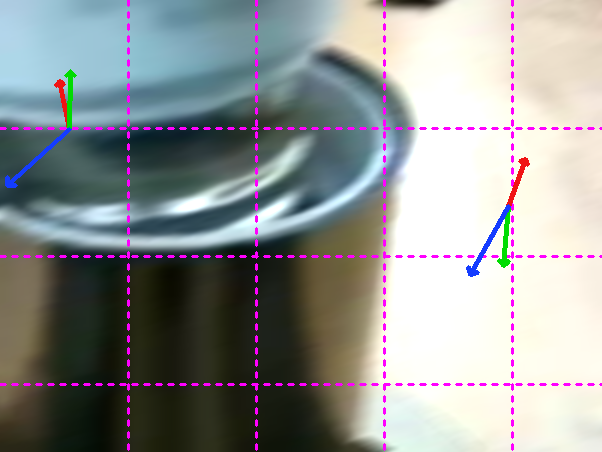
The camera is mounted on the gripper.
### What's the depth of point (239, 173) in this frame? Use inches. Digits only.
3.0

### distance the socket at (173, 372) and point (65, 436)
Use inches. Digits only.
0.5

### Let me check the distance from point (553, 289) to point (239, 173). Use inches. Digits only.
5.4

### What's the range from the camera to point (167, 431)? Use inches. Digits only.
3.0

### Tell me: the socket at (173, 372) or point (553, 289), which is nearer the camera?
socket at (173, 372)

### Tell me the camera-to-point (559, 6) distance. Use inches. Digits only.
13.8

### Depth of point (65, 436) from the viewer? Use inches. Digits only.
3.0

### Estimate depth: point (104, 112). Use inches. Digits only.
2.7

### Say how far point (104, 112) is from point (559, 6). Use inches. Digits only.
12.1

